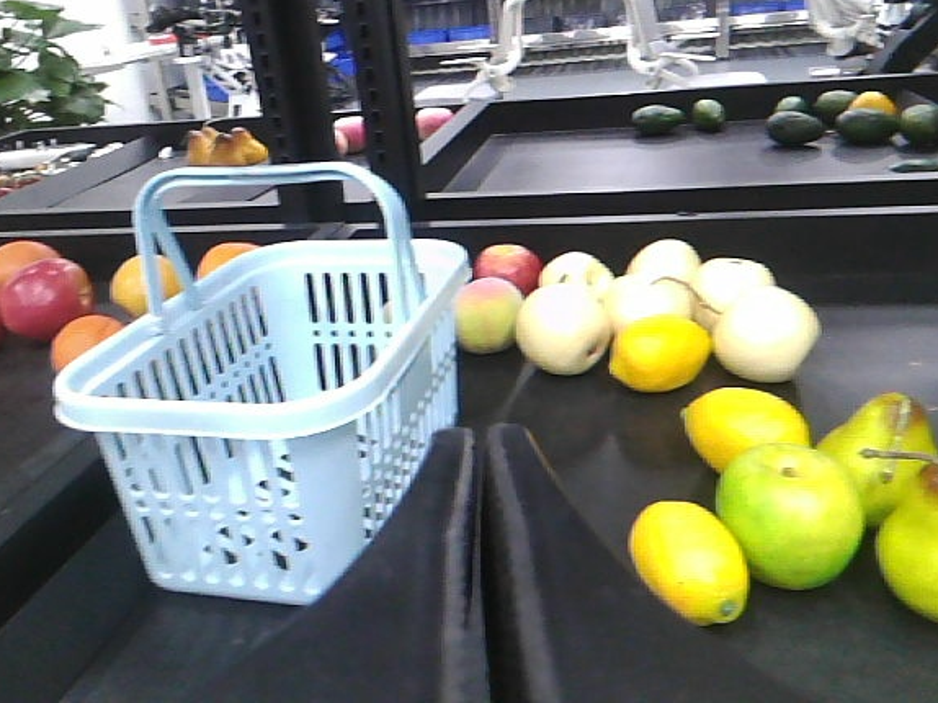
Is the apple located at (788, 499) narrow enough to fit in a gripper that opens to 0.1 m? Yes or no?
=> yes
Give the horizontal direction the basket located at (265, 409) has to move in to be centred in the image.
=> right
To bring the apple located at (788, 499) to the basket located at (265, 409), should the robot move it toward the left or the right side of the image?
=> left
